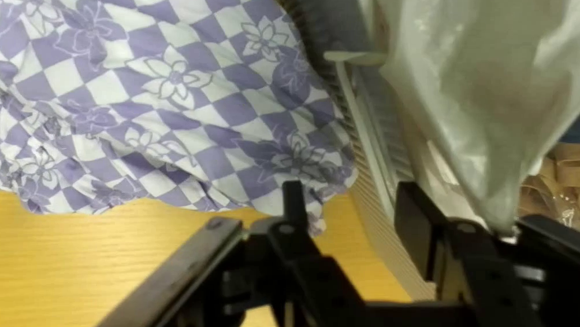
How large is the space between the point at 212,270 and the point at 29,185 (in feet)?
0.709

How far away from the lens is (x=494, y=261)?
3.96 inches

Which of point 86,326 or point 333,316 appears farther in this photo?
point 86,326

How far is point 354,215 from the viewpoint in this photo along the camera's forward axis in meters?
0.344

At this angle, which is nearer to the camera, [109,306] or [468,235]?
[468,235]

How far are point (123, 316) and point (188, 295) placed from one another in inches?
0.55

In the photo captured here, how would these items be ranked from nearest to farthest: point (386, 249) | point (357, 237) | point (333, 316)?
point (333, 316) < point (386, 249) < point (357, 237)

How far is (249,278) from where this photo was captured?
0.379 feet

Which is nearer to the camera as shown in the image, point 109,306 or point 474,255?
point 474,255

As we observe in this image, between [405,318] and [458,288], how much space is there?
1.9 cm

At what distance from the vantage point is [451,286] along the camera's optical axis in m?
0.110

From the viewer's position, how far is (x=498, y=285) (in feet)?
0.300

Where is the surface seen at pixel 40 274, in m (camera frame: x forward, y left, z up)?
(0.304, 0.181, -0.080)

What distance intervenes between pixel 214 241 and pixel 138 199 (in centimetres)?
21.0

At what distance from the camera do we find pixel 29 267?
0.991 feet

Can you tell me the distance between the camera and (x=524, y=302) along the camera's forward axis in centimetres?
8.6

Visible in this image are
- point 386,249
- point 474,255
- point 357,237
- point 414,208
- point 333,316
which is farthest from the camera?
point 357,237

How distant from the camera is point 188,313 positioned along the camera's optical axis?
94 mm

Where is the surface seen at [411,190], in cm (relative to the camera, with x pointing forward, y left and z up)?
(15.3, -4.4, -1.0)

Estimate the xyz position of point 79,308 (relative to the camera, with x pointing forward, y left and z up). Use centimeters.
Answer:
(31.4, 15.8, -10.9)

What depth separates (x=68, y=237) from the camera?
0.992 feet

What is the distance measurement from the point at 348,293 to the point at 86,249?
0.894 ft

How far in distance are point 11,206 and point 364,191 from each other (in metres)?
0.244
